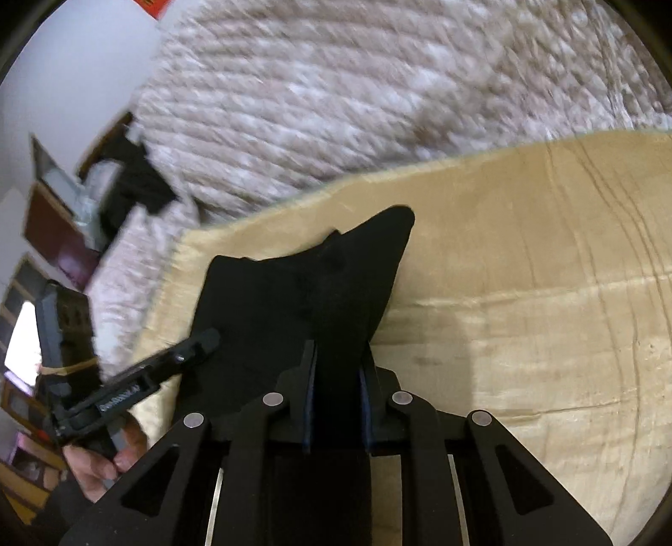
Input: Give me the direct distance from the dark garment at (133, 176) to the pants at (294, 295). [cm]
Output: 54.3 cm
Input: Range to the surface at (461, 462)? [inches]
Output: 2.3 in
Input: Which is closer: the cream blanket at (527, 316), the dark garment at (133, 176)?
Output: the cream blanket
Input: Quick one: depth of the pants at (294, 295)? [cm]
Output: 20.9 cm
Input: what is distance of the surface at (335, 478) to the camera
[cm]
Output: 9.0 cm
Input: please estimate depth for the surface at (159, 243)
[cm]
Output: 44.3 cm
